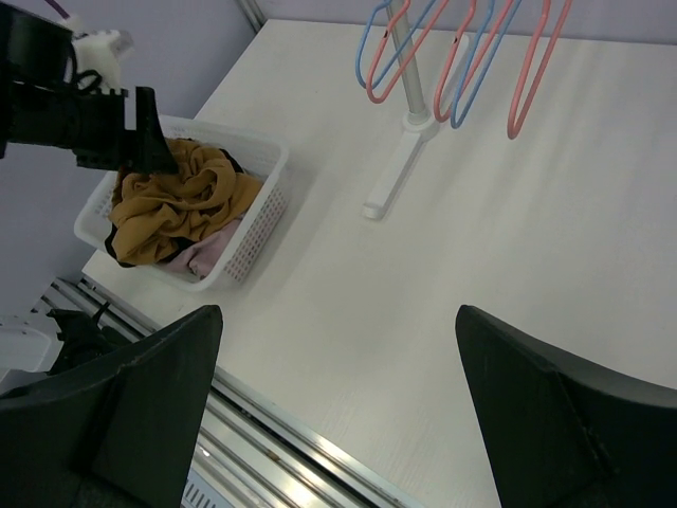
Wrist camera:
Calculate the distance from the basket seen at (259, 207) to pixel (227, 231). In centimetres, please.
6.1 cm
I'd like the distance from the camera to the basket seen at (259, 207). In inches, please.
22.9 in
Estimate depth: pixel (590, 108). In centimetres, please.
58.4 cm
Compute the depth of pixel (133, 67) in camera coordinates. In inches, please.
31.7 in
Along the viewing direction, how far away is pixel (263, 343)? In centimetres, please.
60.0 cm
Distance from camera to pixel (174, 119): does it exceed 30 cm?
yes
